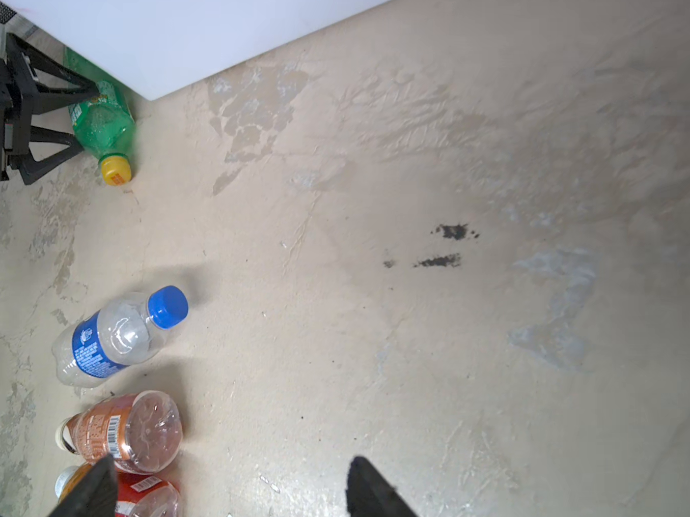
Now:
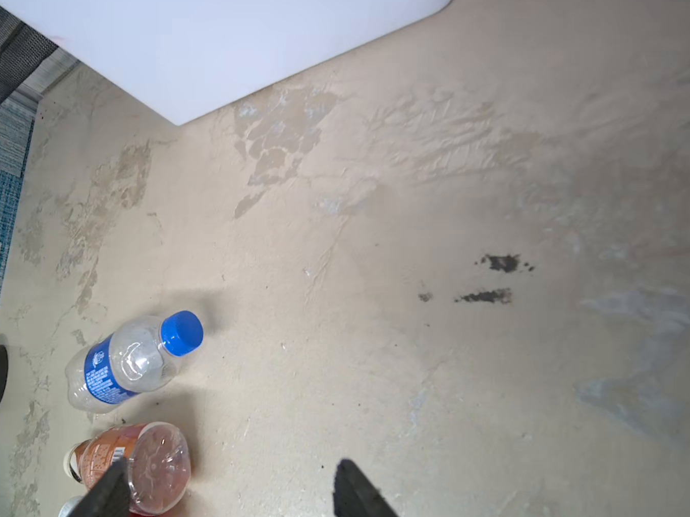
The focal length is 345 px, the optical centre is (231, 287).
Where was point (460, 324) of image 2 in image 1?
[418, 286]
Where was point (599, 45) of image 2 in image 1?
[535, 35]
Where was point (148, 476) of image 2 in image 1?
[143, 439]
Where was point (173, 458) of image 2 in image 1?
[165, 422]
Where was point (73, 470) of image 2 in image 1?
[66, 442]
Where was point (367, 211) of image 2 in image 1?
[337, 187]
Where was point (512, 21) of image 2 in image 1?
[464, 9]
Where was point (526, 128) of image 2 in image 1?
[474, 110]
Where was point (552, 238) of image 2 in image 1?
[494, 209]
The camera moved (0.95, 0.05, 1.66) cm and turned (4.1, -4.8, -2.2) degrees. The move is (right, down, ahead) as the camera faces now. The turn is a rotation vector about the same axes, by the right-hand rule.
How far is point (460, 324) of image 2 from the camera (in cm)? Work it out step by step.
In image 1: (418, 286)
Lens distortion: small
Corrected for the turn = (418, 286) rotated by (-4.1, 4.8, 2.2) degrees = (457, 319)
Disparity in y = 319 - 324 = -5 px, too small to triangulate
Depth ≈ 18.4 cm
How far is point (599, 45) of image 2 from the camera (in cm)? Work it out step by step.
In image 1: (535, 35)
Lens distortion: small, but non-square pixels can throw off triangulation
Depth ≈ 16.9 cm
